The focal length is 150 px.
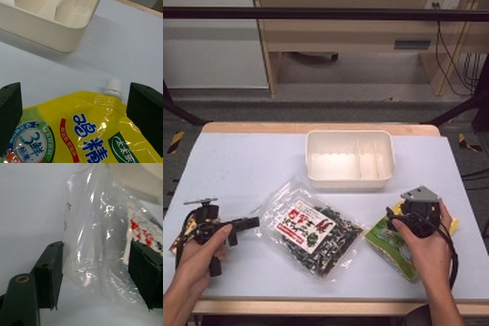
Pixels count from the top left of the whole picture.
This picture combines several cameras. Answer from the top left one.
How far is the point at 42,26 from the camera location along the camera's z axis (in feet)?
0.530

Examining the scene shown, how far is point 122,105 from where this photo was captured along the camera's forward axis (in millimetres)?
168

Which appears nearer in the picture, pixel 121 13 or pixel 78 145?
pixel 78 145

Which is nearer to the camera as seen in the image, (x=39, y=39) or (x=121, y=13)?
(x=39, y=39)

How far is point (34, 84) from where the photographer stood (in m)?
0.164

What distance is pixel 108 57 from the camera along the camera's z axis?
0.730 feet

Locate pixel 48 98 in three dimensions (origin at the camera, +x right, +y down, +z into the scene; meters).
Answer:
(-0.037, 0.019, 0.160)

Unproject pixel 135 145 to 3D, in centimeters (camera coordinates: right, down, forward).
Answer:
(5.3, 6.4, 15.4)

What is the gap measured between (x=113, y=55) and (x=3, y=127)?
0.636 feet

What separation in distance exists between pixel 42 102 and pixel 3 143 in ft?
0.295

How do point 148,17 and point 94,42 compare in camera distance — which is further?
point 148,17

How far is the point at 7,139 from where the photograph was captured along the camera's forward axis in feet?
0.232

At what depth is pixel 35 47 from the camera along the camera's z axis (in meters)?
0.195

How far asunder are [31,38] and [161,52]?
0.700 ft

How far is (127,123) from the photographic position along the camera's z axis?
162 millimetres

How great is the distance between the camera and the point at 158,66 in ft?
0.800

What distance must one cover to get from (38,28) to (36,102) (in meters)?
0.086
